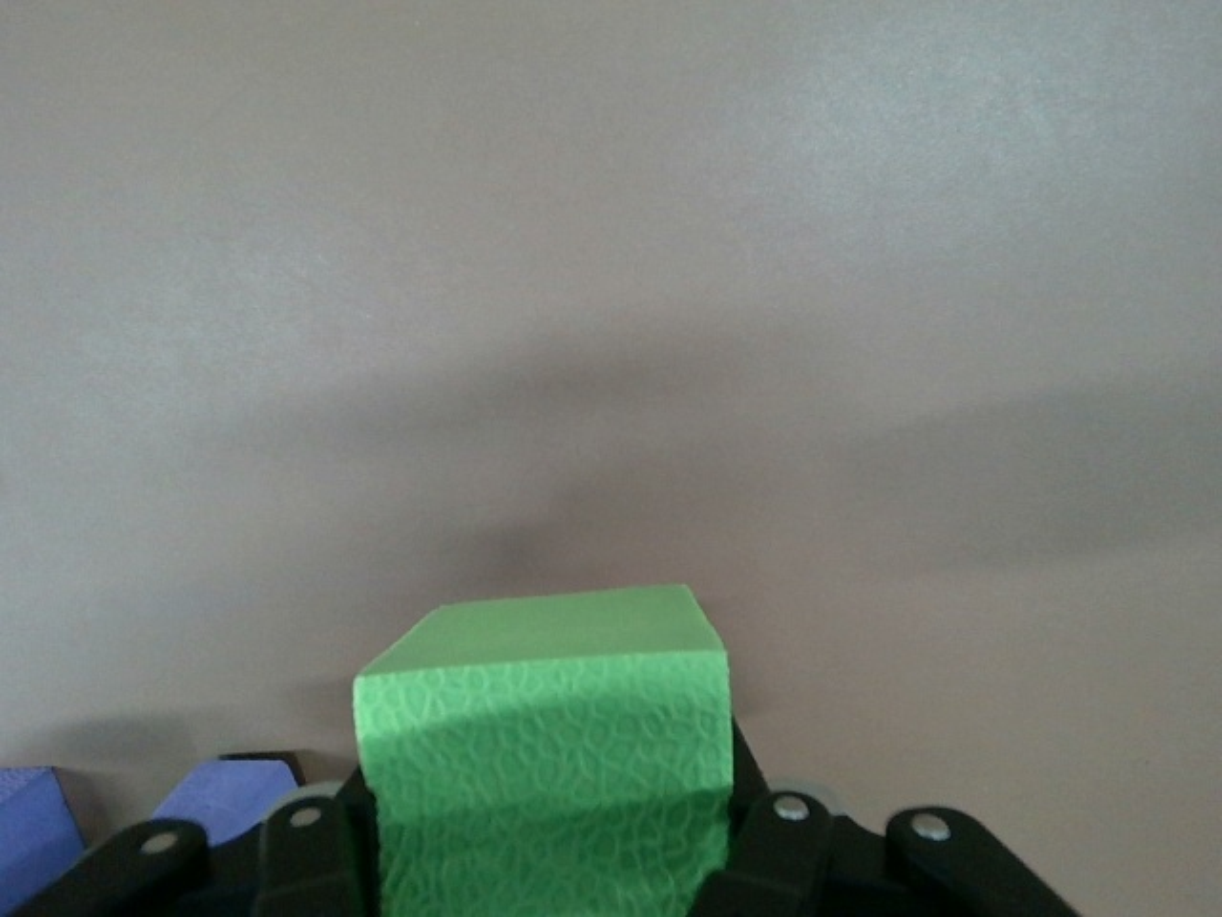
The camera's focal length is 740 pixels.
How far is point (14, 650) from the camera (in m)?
0.42
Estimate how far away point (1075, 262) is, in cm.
27.6
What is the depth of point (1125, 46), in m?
0.26
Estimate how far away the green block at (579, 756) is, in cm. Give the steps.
True size ≈ 5.6 cm
Edges: (365, 770), (729, 747)
Apparent size = √((729 - 365)² + (770 - 747)²) = 365 px
Depth = focal length × true size / apparent size = 740 × 5.6 / 365 = 11.4 cm
